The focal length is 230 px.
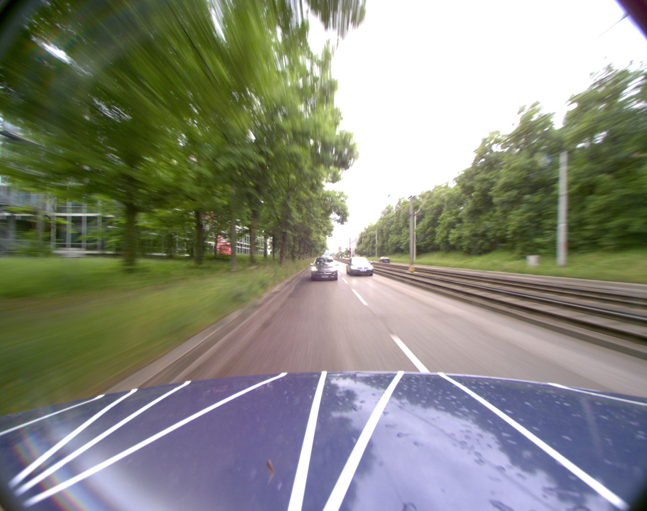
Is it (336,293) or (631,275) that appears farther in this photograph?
(631,275)

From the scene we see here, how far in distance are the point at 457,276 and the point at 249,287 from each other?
16.4m

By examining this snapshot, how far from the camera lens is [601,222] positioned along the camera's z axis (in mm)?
18181

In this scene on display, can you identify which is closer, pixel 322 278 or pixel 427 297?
pixel 427 297

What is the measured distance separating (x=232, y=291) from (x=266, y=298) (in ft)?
7.07

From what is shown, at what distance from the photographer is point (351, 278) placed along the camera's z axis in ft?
54.8

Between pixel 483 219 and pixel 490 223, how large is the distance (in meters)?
3.70

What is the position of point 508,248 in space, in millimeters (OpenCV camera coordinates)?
(23995, -1238, 29647)

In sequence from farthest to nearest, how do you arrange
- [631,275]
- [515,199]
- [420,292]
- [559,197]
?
[515,199] → [559,197] → [631,275] → [420,292]

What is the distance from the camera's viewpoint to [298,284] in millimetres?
13326

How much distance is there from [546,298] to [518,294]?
0.86 metres

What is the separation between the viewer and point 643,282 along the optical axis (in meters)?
13.3

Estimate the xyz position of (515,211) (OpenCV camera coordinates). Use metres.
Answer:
(21.37, -5.23, 25.47)

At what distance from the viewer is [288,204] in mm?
15377

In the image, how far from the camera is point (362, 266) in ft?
60.9

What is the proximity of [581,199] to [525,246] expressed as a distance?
226 inches

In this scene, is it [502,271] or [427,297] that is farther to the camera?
[502,271]

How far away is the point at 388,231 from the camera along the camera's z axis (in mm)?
75495

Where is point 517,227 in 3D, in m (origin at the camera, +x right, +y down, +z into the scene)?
(20.58, -3.25, 24.23)

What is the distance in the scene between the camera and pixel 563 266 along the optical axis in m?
18.7

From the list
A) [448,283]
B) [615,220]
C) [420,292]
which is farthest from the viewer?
[615,220]

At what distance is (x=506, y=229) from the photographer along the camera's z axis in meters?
26.9

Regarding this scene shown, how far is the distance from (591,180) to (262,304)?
28174 mm
